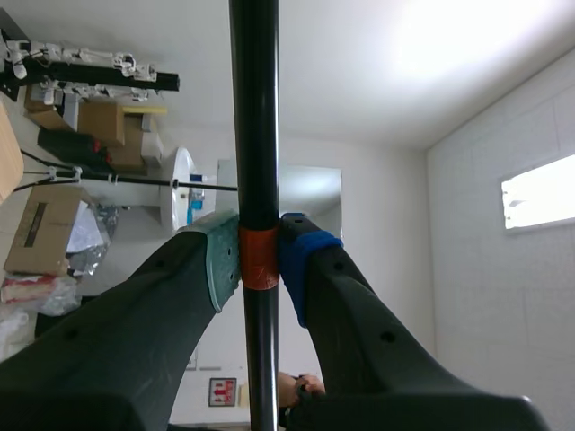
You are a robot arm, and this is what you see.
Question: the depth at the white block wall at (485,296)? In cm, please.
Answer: It's 211.6 cm away.

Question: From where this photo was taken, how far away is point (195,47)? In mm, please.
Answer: It's roughly 1693 mm from the lens.

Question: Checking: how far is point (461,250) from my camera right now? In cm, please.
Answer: 236.4 cm from the camera.

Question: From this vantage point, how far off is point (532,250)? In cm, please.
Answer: 174.9 cm from the camera.

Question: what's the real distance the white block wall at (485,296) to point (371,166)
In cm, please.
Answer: ~124.0 cm

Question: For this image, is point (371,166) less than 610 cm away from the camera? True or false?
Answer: True.

